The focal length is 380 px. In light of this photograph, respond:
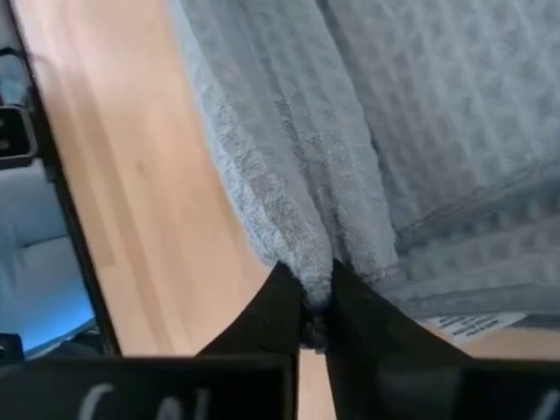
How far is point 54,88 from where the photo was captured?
27.4 centimetres

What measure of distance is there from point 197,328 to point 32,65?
0.789 feet

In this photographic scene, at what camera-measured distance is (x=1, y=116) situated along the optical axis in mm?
296

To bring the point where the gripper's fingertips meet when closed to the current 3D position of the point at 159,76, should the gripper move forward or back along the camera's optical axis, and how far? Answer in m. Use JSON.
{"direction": "forward", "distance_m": 0.080}

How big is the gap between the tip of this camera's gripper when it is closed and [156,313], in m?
0.17

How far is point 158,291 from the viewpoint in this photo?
242mm

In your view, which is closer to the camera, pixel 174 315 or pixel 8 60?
pixel 174 315

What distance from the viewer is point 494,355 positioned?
10.9 centimetres

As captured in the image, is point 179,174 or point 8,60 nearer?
point 179,174

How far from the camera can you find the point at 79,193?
0.946 ft

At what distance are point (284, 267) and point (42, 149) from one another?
0.30 metres

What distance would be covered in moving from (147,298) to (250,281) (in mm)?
109

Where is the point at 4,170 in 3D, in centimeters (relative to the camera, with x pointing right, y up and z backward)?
(-22.4, 3.2, -30.6)

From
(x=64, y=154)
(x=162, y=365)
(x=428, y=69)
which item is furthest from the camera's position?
(x=64, y=154)

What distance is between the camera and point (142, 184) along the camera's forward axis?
0.23 metres

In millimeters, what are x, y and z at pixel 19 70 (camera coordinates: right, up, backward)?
(-210, 112, -303)

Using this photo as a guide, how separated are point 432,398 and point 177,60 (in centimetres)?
17.5

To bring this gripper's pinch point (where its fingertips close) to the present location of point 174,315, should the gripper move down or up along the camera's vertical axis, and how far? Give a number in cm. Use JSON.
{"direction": "down", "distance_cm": 4.6}

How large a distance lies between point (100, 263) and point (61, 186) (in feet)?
0.24

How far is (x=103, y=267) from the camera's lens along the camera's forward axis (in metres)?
0.29

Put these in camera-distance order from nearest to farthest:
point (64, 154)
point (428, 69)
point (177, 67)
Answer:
point (428, 69) → point (177, 67) → point (64, 154)

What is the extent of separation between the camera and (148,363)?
35mm

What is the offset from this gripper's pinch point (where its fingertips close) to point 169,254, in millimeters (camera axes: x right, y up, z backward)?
(-74, -7, -113)

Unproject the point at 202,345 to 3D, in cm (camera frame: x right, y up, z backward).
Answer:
(-4.5, -7.9, -22.2)

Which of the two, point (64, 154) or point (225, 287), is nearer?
point (225, 287)

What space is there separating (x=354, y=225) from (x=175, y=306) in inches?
6.25

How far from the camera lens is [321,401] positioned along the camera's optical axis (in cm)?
16.5
